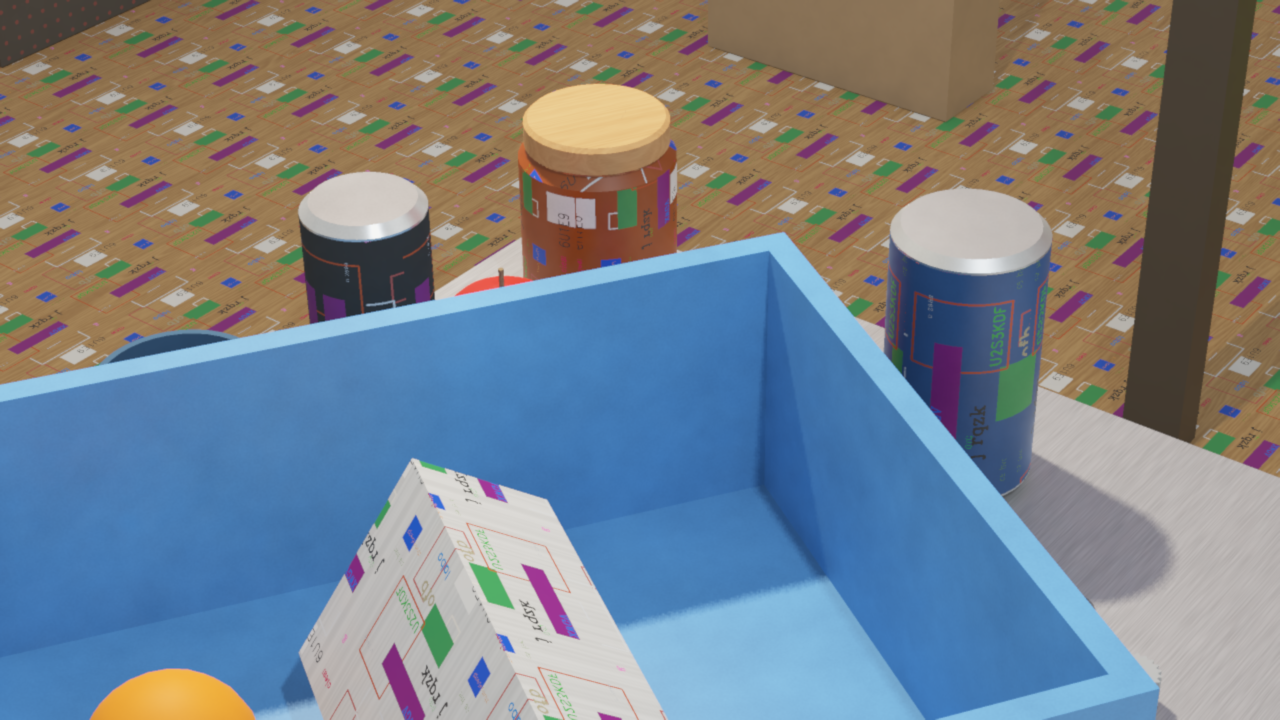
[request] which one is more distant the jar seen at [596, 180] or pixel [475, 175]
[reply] pixel [475, 175]
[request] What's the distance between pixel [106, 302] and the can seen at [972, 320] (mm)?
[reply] 2075
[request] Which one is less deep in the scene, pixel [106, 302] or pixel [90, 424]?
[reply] pixel [90, 424]
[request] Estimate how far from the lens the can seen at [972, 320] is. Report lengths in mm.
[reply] 957
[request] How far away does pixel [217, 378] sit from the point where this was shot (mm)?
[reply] 900
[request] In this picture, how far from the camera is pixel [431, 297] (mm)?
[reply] 988
